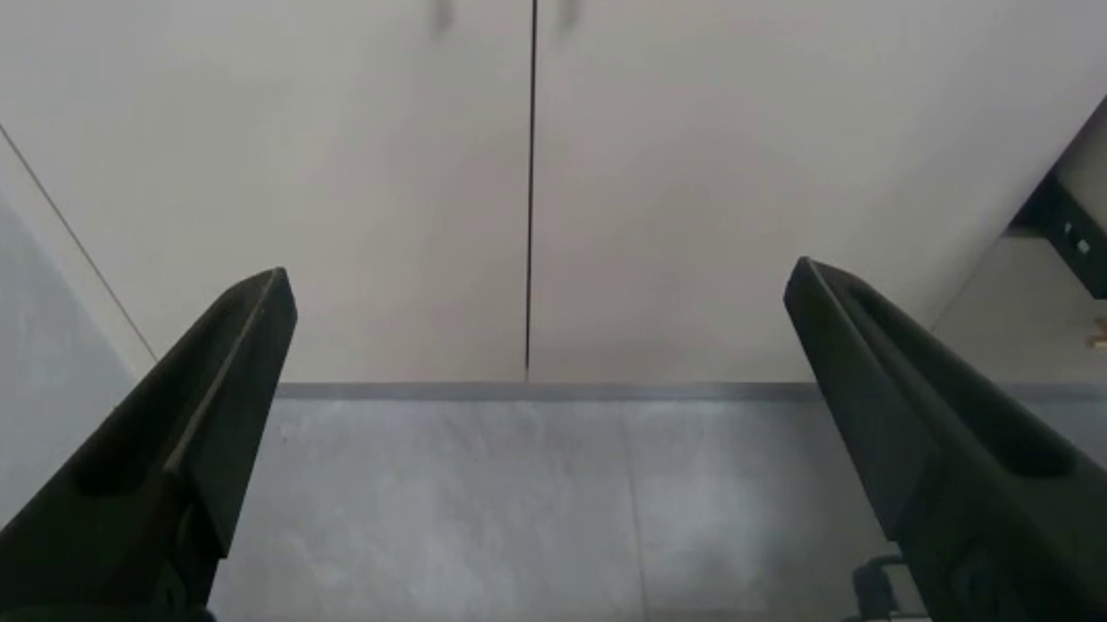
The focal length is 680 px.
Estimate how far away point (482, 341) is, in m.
0.649
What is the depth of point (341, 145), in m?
0.478
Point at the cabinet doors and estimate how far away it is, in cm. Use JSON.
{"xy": [663, 143], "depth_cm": 48.1}
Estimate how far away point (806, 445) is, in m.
0.766
